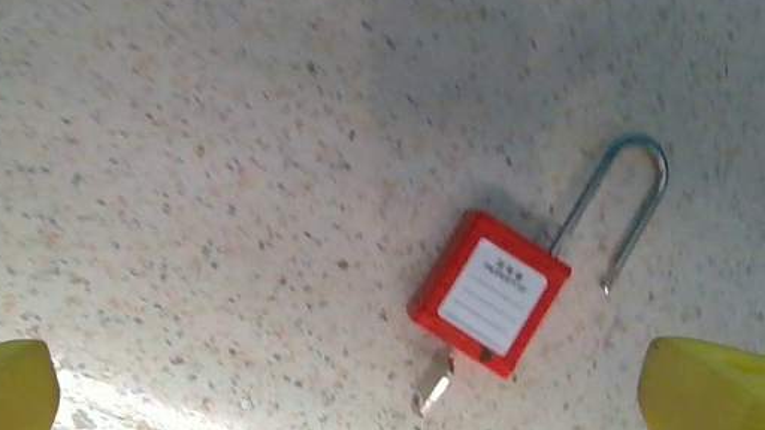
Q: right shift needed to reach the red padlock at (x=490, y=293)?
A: yep
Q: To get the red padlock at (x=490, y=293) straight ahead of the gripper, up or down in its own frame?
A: down
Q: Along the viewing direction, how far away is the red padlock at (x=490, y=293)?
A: 0.198 m
